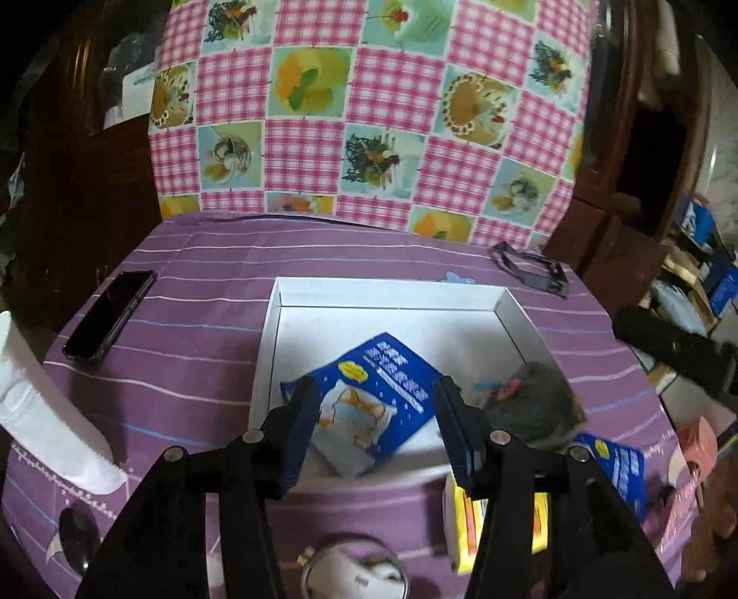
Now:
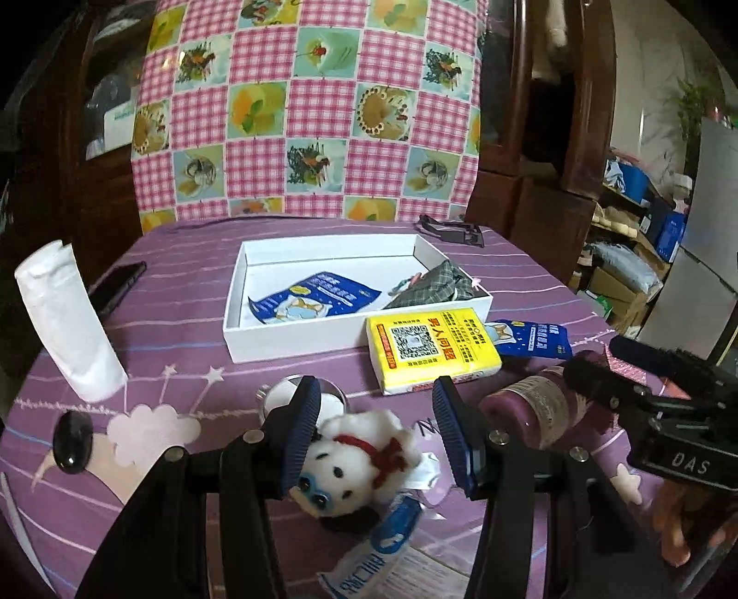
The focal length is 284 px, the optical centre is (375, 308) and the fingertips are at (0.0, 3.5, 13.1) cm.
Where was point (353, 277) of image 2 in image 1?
[424, 353]
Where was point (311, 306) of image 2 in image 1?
[367, 407]
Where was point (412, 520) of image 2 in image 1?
out of view
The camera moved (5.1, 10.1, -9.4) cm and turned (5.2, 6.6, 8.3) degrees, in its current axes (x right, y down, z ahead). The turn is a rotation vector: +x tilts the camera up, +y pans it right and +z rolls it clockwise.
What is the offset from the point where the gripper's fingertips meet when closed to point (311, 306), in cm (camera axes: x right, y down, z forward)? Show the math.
In image 1: (367, 407)
Lens distortion: small
With the camera's turn undone = (367, 407) rotated by (-5.2, -6.6, -8.3) degrees = (350, 440)
Parallax in y = 440 - 306 = 134 px
Pixels from centre = 440 - 308 = 132 px
Depth = (focal length · move down - pixels from centre · move ahead) / parallax = (284 · 10.1 - 132 · (-9.4)) / 134 = (2868.4 - (-1240.8)) / 134 = 4109.2 / 134 = 30.7 cm
Right of the camera ≈ -7.1 cm
Down from the camera ≈ -0.3 cm
From the fingertips = (right, down, depth) - fingertips = (-7.1, -0.3, 30.7) - (0.0, 3.5, 13.1) = (-7.1, -3.8, 17.6) cm
Would closing now pinch that exact spot? no
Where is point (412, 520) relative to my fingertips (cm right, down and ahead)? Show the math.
In image 1: out of view, so can't triangulate
Depth ≈ 13.0 cm
Right of the camera ≈ 2.1 cm
Down from the camera ≈ 12.3 cm
From the fingertips = (right, down, depth) - fingertips = (2.1, 12.3, 13.0) - (0.0, 3.5, 13.1) = (2.1, 8.8, -0.1) cm
Would closing now pinch that exact spot? no
